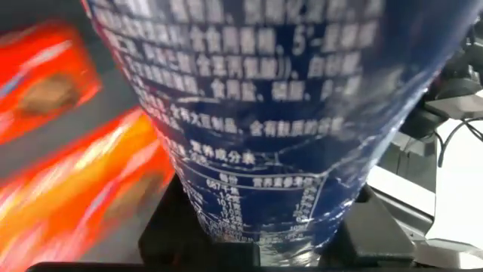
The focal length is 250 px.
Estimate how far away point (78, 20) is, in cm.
33.4
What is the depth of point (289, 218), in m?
0.062
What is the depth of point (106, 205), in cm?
23.7
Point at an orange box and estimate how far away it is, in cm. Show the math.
Position in the image: (49, 80)
Edges: (15, 31), (52, 118)
Span in the image = sqrt((52 - 15)^2 + (118 - 31)^2) = 95 px
Physical span: about 10.9 cm
Distance = focal length * physical span / span in the image = 250 * 10.9 / 95 = 28.7 cm
